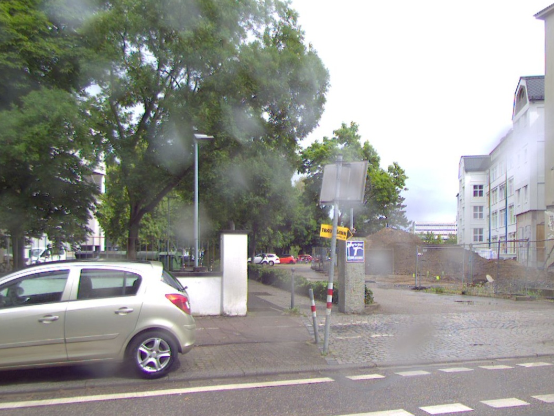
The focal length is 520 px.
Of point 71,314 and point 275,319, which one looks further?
point 275,319

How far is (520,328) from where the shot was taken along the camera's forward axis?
10.8 meters

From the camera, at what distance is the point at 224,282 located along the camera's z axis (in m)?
11.8

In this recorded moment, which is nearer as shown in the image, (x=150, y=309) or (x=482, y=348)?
(x=150, y=309)

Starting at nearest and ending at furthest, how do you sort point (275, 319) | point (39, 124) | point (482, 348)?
point (482, 348)
point (275, 319)
point (39, 124)

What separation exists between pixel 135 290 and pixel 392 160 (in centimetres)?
3780

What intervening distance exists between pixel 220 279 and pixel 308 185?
31210 mm

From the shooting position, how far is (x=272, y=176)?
22652 millimetres

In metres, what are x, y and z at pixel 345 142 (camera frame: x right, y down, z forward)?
(5.81, -5.25, 43.65)

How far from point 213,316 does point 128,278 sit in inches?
205

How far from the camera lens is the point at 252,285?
62.7 ft

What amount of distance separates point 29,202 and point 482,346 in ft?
50.9

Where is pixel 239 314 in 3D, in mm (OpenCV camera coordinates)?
(-840, 2346, 11719)

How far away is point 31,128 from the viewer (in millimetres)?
16191

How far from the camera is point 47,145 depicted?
16.4 m

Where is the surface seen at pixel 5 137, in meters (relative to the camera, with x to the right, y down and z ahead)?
(-8.10, -2.01, 16.08)

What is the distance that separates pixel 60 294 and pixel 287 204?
16316 mm

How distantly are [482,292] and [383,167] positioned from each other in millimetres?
23807

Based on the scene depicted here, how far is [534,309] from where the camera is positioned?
1322 centimetres

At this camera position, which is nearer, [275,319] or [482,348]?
[482,348]

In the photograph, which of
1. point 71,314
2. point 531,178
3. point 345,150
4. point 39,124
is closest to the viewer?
point 71,314

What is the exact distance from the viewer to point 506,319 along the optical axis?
11816 millimetres

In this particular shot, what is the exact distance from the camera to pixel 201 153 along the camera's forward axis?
18.1 m
